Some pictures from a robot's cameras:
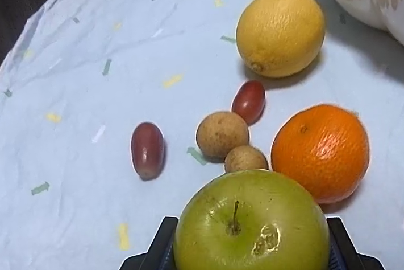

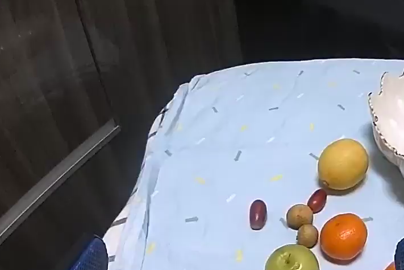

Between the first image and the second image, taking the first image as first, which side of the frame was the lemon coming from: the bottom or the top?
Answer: The top
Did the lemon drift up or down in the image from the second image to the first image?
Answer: Up
